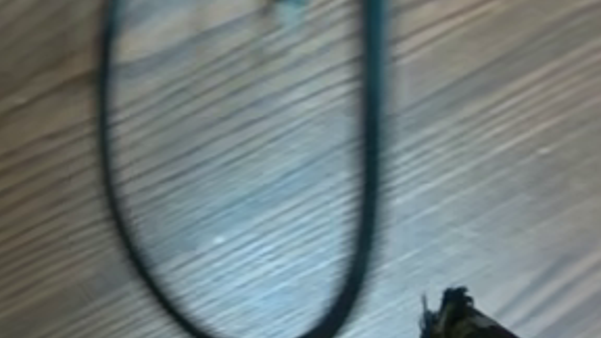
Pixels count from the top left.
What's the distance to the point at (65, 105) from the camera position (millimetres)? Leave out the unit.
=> 221
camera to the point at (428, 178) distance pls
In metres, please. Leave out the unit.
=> 0.268
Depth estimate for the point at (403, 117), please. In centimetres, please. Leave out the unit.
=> 25.6
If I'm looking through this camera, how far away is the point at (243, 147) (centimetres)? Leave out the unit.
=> 24.3
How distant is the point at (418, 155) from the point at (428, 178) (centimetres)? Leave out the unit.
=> 1.1
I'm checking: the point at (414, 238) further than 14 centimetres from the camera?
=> yes
